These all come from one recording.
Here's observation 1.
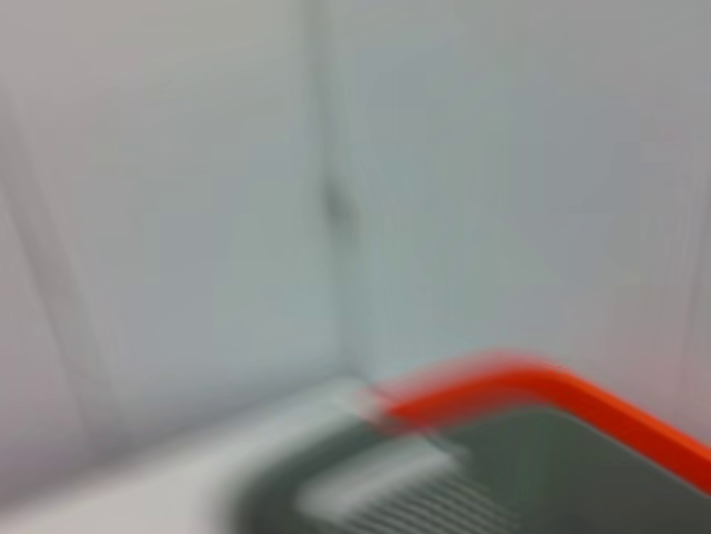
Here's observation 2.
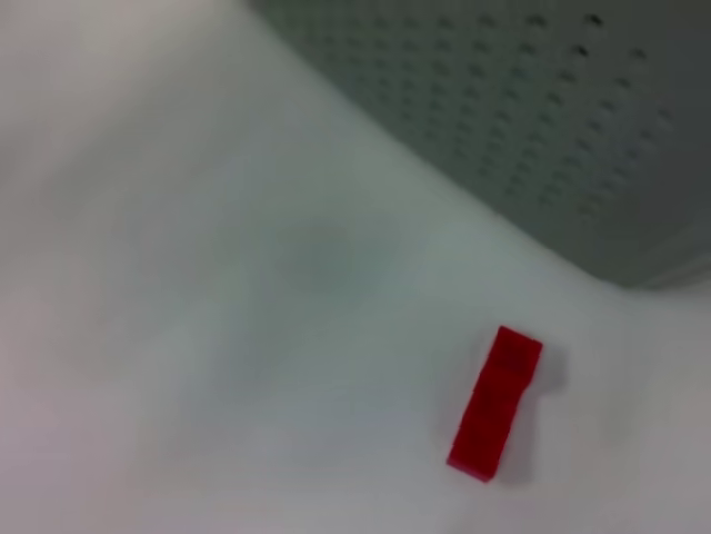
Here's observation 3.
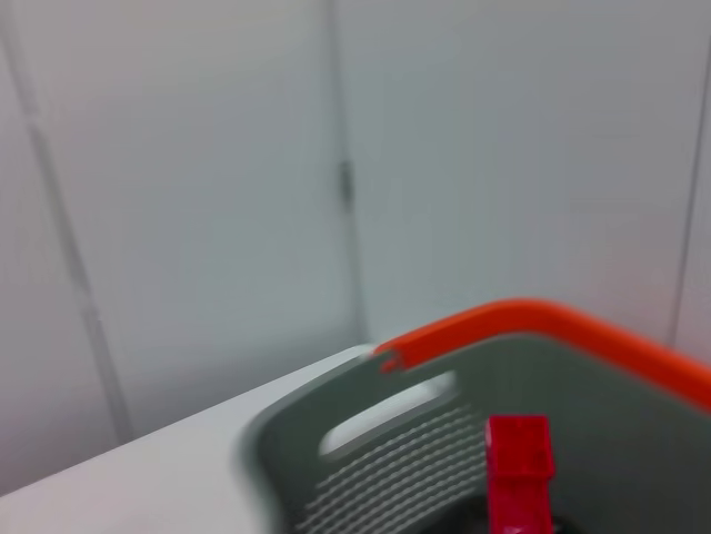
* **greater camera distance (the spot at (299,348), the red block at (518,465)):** The spot at (299,348)
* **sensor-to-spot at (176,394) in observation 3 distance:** 77.8cm
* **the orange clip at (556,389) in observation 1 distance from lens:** 46.4cm
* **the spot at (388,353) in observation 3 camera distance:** 45.6cm
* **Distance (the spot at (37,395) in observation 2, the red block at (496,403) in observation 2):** 16.5cm
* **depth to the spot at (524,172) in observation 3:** 51.8cm
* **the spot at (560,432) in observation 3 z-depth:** 49.5cm
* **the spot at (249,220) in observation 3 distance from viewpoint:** 73.1cm
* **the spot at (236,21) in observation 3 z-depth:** 64.2cm
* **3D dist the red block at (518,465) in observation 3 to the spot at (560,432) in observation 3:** 19.4cm
